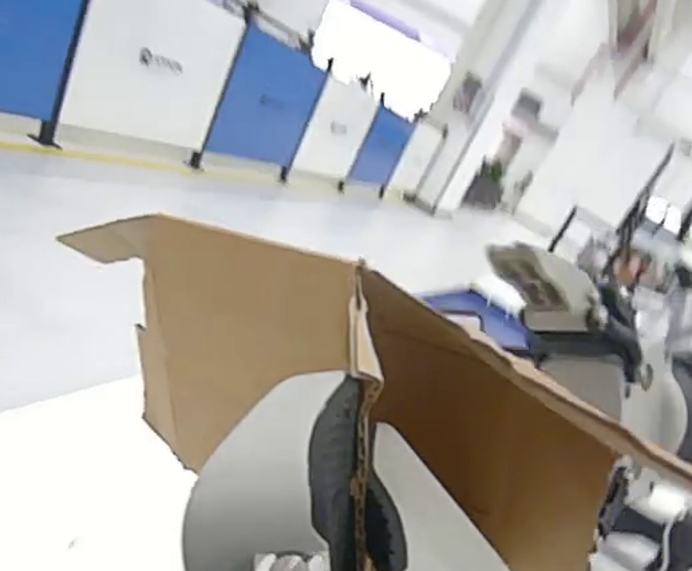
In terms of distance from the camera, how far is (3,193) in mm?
2766

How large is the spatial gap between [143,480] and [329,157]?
5.575 meters

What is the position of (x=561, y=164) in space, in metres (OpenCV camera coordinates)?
(2.548, -1.410, 7.976)

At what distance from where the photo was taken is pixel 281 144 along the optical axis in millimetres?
5335

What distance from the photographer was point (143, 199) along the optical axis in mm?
3570

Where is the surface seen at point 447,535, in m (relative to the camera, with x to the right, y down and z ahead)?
(0.016, 0.038, 0.094)

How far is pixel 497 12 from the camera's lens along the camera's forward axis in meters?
6.779

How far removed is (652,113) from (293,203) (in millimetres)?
4852

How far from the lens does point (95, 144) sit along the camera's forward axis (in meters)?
3.944

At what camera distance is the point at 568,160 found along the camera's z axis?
7960 millimetres

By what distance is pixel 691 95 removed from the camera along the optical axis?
25.063 feet

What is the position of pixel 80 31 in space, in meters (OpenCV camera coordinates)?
(-1.288, -1.215, 3.432)

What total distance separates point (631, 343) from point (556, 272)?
5.0 cm

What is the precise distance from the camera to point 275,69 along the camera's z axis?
4872mm

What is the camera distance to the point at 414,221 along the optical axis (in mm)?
6721

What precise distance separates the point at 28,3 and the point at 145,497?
3.204 metres
